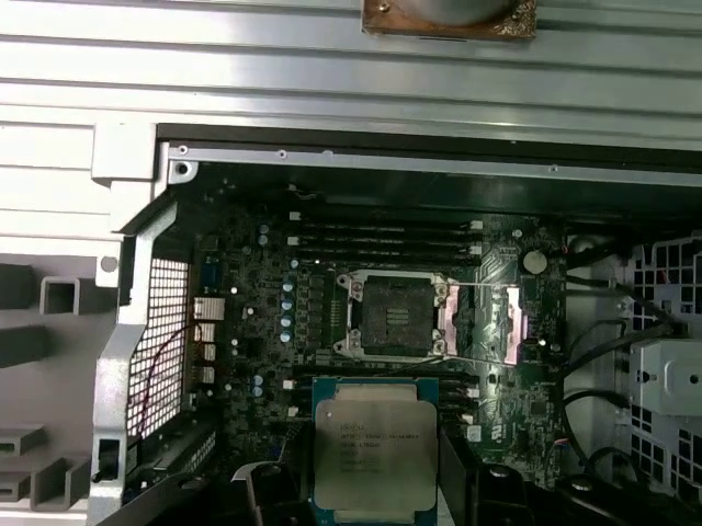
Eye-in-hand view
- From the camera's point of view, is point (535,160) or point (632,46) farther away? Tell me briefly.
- Of point (632,46) and point (535,160), the one sitting further away is point (632,46).
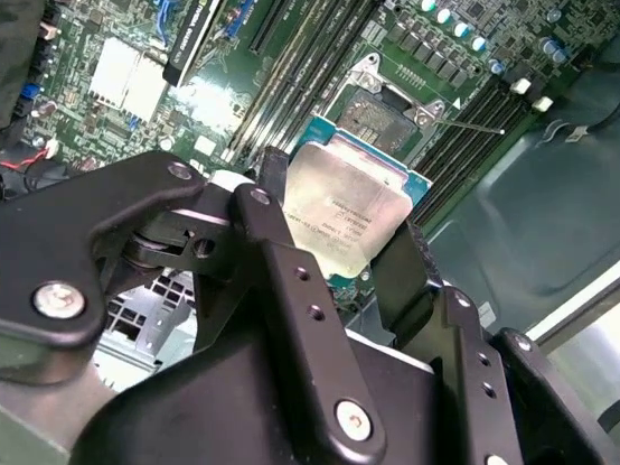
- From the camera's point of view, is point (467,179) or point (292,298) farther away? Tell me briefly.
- Of point (292,298) and point (467,179), the one sitting further away is point (467,179).
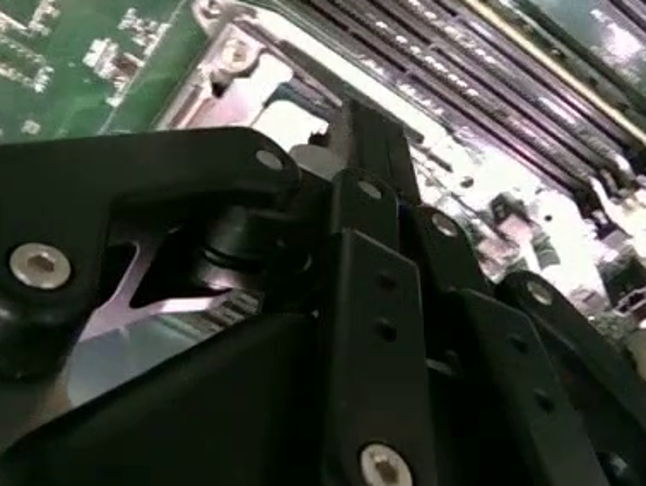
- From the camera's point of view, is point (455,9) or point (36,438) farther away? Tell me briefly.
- Of point (36,438) and point (455,9), the one sitting further away is point (455,9).
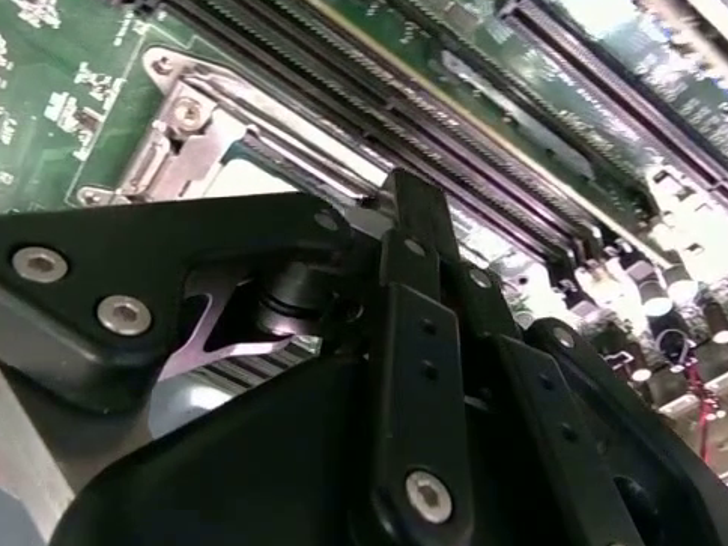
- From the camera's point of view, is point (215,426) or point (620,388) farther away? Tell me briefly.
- Of point (620,388) and point (215,426), the one sitting further away is point (620,388).
